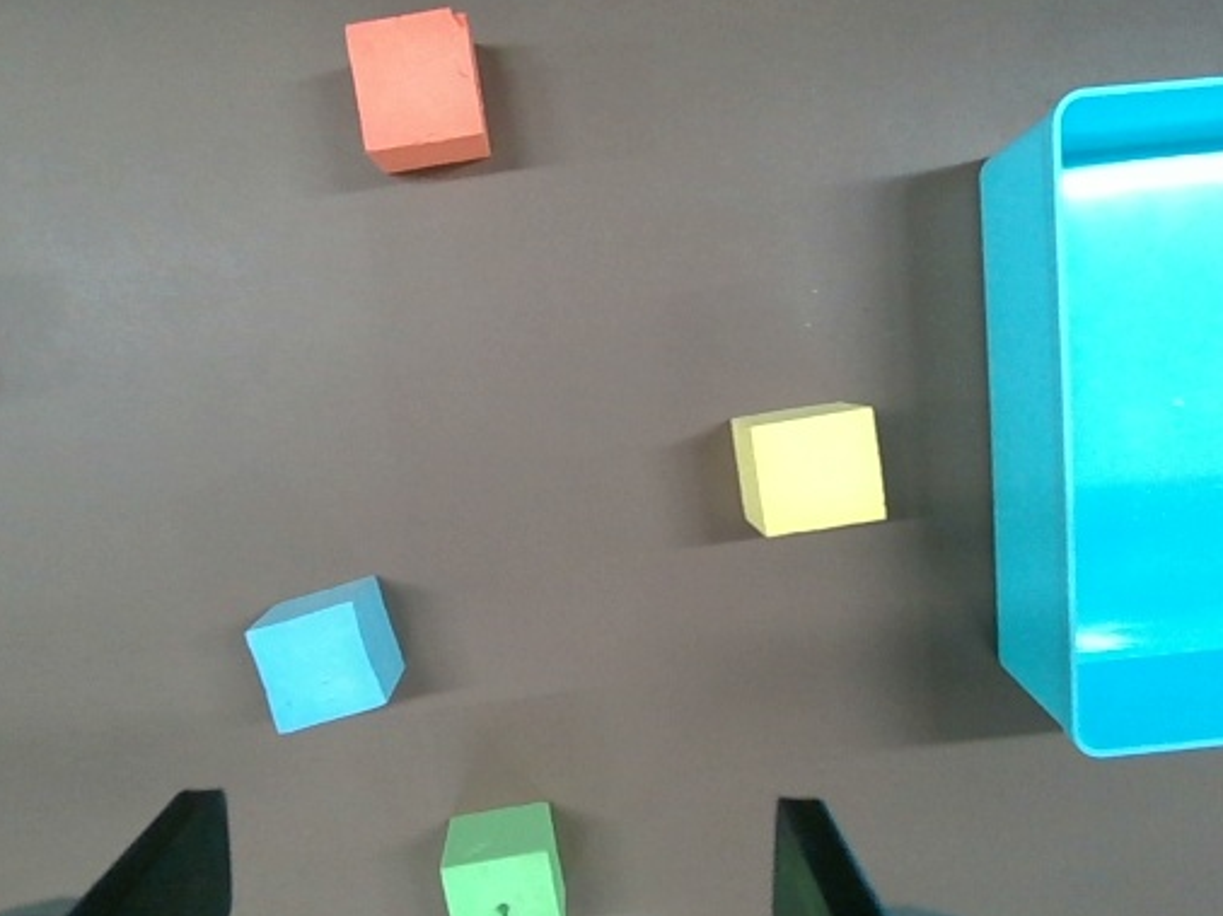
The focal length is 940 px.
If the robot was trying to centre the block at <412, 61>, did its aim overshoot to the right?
Yes

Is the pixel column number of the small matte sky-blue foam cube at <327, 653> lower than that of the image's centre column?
Yes

